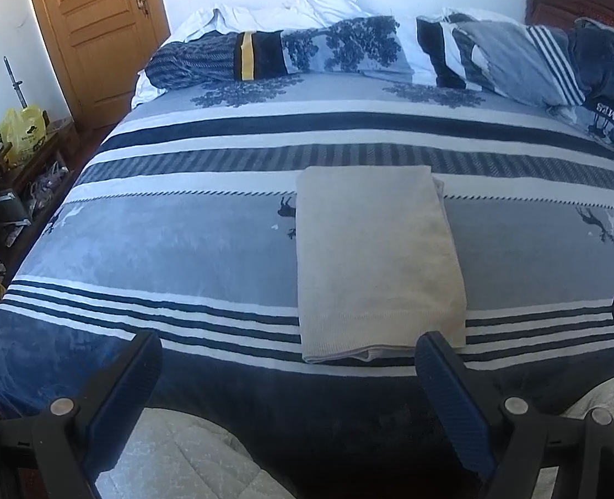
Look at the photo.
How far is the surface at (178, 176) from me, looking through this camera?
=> ~66.6 cm
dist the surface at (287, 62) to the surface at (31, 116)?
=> ~119.7 cm
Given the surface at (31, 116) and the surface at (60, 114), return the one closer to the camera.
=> The surface at (31, 116)
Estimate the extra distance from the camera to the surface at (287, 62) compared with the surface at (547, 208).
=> ~45.9 cm
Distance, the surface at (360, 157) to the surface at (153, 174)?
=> ~45.0 cm
